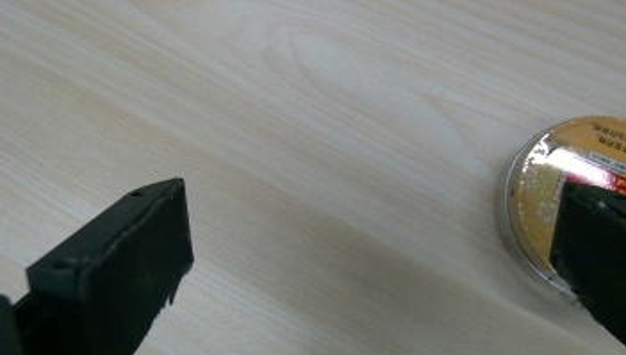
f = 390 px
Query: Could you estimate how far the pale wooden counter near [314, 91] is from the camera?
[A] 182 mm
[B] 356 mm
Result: [A]
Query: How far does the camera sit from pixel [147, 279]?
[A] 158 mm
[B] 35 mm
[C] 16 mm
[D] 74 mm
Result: [D]
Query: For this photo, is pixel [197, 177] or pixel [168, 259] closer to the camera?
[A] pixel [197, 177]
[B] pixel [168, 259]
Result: [B]
